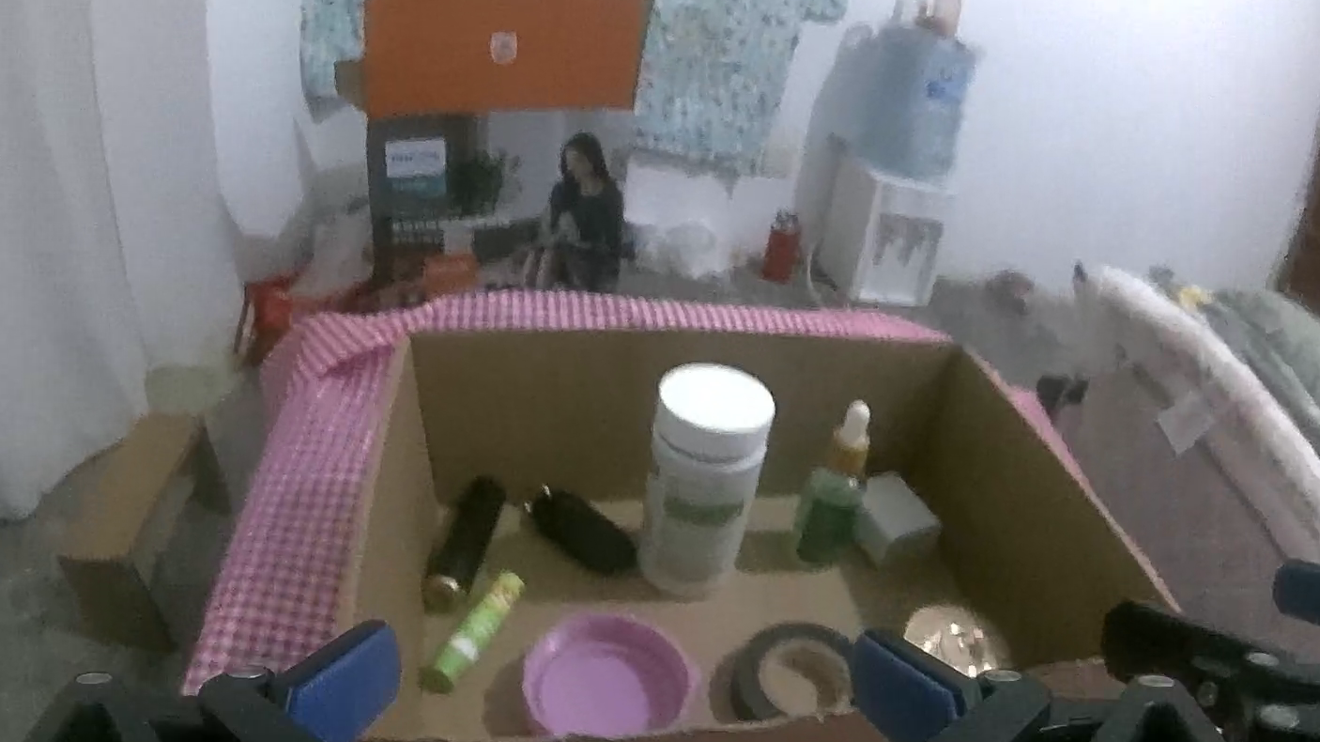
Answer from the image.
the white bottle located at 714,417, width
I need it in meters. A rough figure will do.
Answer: 0.05 m or so.
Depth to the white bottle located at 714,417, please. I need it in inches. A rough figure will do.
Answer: The white bottle located at 714,417 sits about 11 in away.
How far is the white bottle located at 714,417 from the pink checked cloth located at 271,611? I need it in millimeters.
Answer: Estimated: 230 mm.
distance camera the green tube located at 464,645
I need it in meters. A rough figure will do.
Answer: 0.30 m, roughly.
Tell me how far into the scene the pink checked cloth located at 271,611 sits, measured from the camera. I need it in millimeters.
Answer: 309 mm or so.
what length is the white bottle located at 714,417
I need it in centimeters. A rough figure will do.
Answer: Estimated 11 cm.
